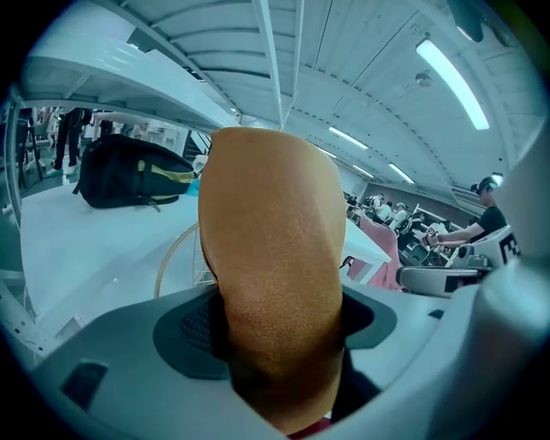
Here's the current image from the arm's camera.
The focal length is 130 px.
<question>camera to the surface at (x=369, y=224) distance pls
[inches] Digits only.</question>
<answer>39.0</answer>
<question>camera to the surface at (x=308, y=238) distance pls
[inches] Digits only.</question>
<answer>2.8</answer>
<question>camera to the surface at (x=184, y=225) distance pls
[inches] Digits only.</question>
<answer>15.0</answer>
<question>camera to the surface at (x=246, y=246) distance pls
[inches] Digits only.</question>
<answer>3.0</answer>
<question>camera to the surface at (x=248, y=120) distance pls
[inches] Digits only.</question>
<answer>58.1</answer>
<question>camera to the surface at (x=361, y=125) distance pls
[inches] Digits only.</question>
<answer>101.0</answer>
